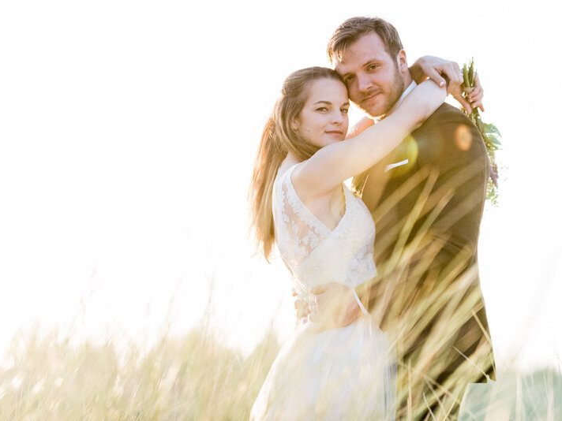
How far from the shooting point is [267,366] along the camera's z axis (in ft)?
8.48

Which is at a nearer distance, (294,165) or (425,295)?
(425,295)

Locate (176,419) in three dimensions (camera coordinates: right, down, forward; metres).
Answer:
(-0.39, 0.77, 2.11)

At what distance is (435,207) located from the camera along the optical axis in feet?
10.5

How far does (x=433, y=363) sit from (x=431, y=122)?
138 centimetres

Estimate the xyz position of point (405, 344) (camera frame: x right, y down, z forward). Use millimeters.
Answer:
(642, 691, 2961)

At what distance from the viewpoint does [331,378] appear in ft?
7.68

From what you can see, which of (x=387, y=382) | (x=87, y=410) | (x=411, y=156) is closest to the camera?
(x=87, y=410)

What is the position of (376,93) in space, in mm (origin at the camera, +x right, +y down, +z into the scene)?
(680, -837, 4093)

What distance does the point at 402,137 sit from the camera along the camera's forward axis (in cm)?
334

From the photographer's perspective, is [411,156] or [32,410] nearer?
[32,410]

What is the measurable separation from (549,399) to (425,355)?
802 mm

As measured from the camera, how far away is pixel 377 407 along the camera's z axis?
94.3 inches

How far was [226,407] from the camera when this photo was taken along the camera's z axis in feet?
7.13

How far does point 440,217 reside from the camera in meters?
3.17

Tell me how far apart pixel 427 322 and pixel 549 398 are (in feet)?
3.05

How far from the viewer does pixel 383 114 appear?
13.8 ft

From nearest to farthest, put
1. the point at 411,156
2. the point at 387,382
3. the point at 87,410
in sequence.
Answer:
the point at 87,410, the point at 387,382, the point at 411,156

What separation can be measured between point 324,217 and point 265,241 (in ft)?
1.86

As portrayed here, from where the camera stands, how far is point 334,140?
379 centimetres

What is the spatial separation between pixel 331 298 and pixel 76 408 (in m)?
1.57

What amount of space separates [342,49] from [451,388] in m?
2.47
